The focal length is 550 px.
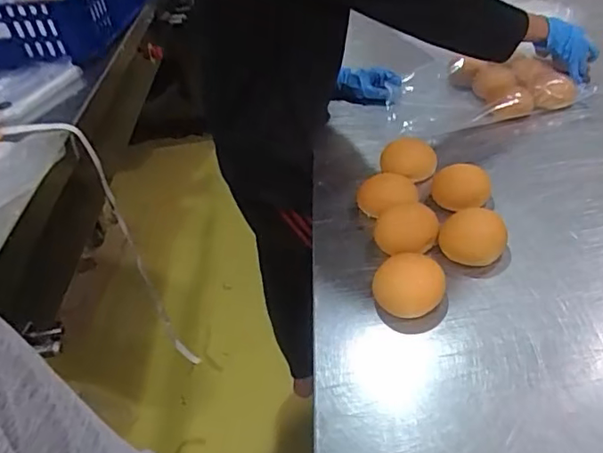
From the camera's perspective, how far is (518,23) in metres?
0.935

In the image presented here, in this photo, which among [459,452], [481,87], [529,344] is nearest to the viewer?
[459,452]

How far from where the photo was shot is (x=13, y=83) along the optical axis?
1.367 metres

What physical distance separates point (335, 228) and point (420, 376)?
296 mm

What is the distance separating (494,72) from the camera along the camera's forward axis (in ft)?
3.365

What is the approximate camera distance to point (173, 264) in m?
2.278

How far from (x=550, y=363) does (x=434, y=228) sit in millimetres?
247

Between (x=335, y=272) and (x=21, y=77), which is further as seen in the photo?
(x=21, y=77)

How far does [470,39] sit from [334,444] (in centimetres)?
76.4

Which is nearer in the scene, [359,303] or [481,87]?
[359,303]

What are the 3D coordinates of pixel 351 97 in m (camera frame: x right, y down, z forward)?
(0.109, -0.264, 1.136)

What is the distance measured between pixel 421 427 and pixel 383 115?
2.116 feet

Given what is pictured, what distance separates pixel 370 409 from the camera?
1.882 feet

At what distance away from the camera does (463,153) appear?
3.061ft

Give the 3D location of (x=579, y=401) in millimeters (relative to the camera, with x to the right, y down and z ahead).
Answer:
(285, 180, 524)

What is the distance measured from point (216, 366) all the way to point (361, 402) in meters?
1.309

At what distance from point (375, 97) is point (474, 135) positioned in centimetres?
23.5

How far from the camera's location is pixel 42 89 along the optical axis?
1358mm

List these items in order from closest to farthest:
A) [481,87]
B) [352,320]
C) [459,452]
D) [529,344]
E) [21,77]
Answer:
1. [459,452]
2. [529,344]
3. [352,320]
4. [481,87]
5. [21,77]

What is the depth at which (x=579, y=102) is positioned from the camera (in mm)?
968

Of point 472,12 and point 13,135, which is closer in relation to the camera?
point 472,12

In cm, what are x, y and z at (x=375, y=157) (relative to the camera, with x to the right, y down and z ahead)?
(13.4, -12.0, 95.9)

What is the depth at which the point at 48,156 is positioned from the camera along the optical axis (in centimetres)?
102.6
